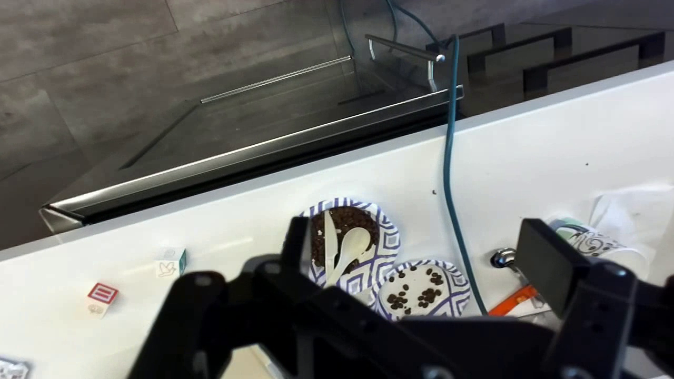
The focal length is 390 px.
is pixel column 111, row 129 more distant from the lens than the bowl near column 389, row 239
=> yes
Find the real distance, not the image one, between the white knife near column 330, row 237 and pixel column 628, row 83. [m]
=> 0.423 meters
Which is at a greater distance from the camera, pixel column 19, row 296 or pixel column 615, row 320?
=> pixel column 19, row 296
